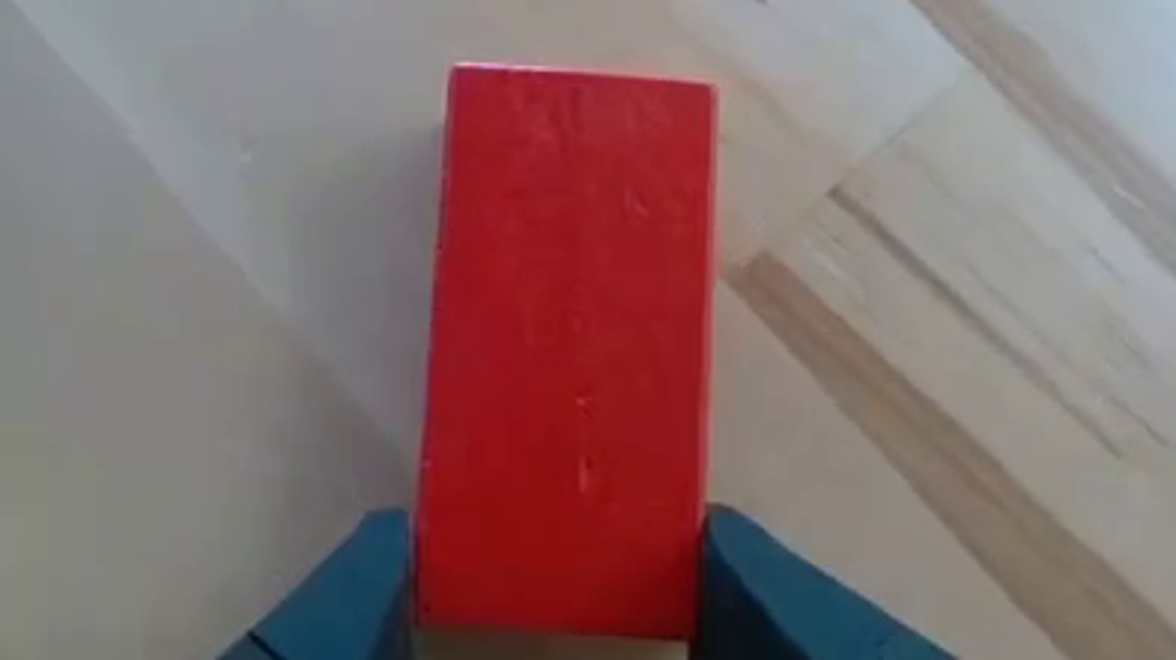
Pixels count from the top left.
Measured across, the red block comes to 1.0 inches.
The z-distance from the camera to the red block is 3.5 inches.
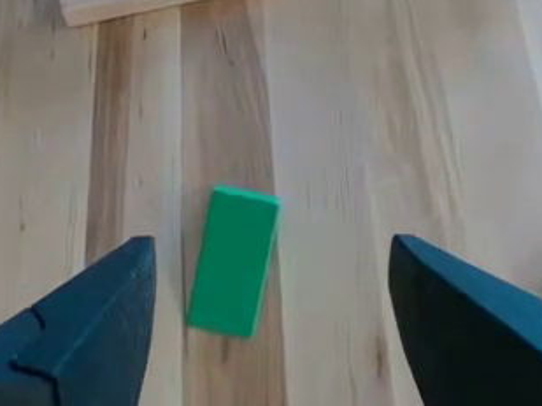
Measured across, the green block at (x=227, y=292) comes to 1.2 inches.
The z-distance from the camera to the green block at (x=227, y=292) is 9.7 inches.
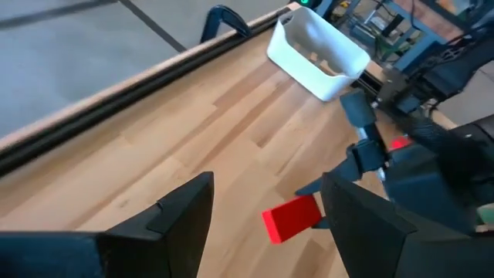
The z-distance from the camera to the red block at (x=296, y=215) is 9.6 inches.
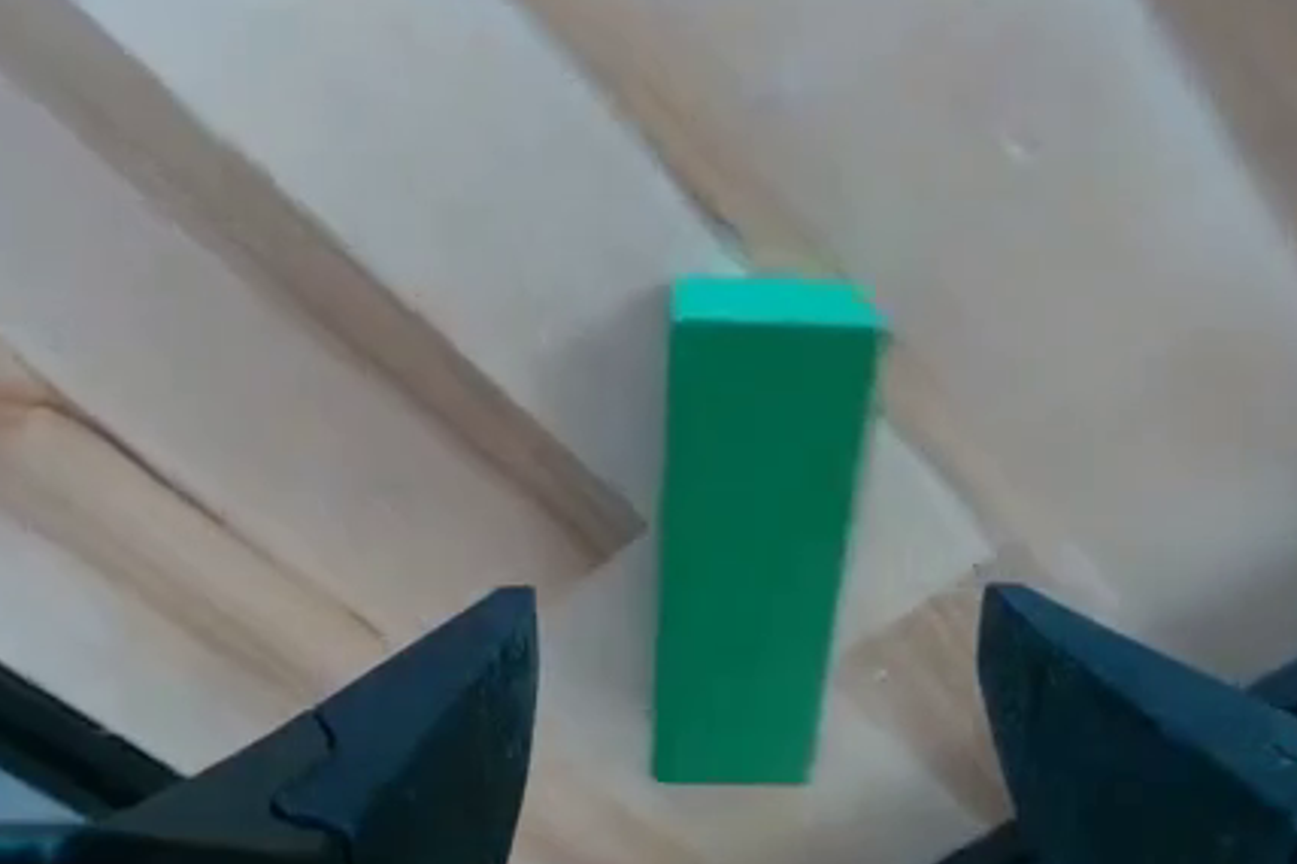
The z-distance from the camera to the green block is 4.7 inches.
